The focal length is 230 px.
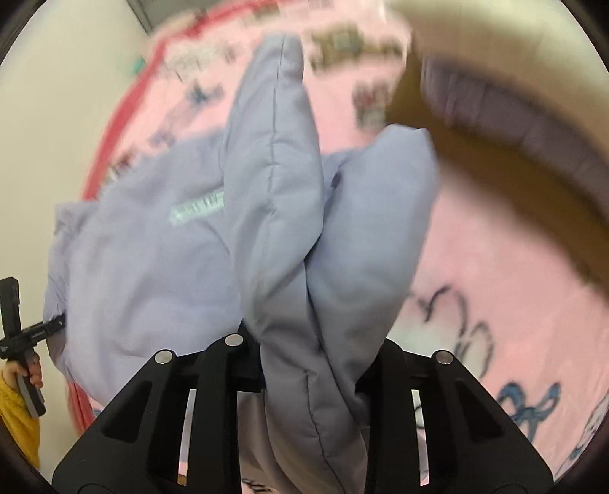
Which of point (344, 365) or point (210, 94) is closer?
point (344, 365)

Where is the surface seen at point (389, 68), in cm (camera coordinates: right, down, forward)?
(14.9, -30.1, 29.9)

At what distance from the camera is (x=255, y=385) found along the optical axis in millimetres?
68

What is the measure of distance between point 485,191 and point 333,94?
0.25m

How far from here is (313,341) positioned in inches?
2.82

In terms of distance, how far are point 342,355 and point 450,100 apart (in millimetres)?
237

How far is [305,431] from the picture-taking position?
65 millimetres

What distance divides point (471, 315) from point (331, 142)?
0.25m

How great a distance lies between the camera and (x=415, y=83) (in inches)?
7.82

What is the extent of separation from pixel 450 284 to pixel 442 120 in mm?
168

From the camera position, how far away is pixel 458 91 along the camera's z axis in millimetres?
148

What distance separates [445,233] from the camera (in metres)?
0.20

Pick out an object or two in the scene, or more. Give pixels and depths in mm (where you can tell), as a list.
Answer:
- brown padded headboard [495, 170]: 175 mm
- yellow sleeve [16, 418]
- pale green label [198, 208]

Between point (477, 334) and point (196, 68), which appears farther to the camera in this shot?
point (196, 68)

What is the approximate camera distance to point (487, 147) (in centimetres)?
16.7

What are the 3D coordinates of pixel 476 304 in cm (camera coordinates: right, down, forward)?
(16.2, 5.6, 16.9)

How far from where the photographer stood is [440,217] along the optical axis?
8.15 inches

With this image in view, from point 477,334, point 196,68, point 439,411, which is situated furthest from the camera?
point 196,68
